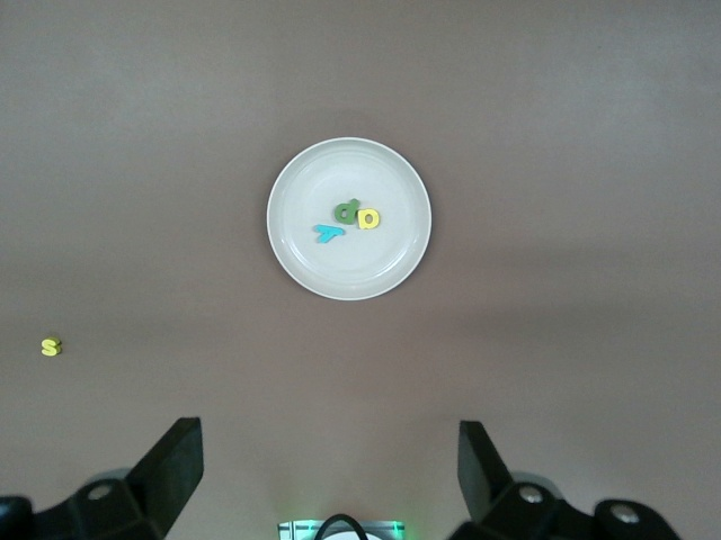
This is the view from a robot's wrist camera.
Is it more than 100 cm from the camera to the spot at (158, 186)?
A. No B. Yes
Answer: A. No
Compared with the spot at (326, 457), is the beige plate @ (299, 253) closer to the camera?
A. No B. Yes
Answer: B. Yes
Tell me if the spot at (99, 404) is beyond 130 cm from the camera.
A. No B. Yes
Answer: A. No
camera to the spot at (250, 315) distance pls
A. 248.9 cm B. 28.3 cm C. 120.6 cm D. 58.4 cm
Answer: D. 58.4 cm
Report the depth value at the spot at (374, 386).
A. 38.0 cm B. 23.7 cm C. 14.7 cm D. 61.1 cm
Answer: D. 61.1 cm
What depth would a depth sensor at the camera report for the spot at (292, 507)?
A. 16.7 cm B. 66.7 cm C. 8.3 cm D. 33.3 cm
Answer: B. 66.7 cm
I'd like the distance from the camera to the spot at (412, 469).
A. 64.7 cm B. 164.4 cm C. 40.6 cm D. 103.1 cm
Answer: A. 64.7 cm
